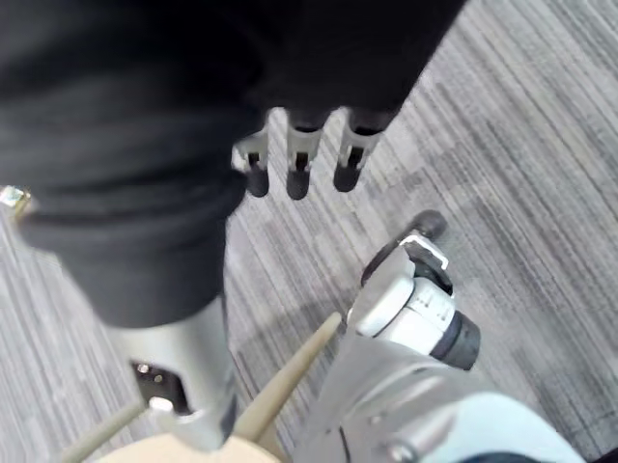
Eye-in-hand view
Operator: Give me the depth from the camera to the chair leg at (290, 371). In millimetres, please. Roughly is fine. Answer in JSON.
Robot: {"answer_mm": 392}
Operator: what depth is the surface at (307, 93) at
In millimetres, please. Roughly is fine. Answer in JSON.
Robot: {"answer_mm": 74}
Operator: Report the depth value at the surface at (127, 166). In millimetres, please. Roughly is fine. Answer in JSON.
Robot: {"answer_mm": 44}
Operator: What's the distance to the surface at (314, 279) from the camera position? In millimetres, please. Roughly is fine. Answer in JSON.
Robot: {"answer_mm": 615}
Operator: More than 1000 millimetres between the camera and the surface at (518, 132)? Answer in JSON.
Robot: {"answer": false}
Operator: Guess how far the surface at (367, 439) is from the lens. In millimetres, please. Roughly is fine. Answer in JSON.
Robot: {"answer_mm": 137}
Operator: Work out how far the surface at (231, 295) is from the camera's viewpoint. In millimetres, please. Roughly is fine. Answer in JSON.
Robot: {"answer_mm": 683}
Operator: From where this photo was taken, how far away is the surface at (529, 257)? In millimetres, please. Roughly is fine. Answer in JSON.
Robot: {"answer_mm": 493}
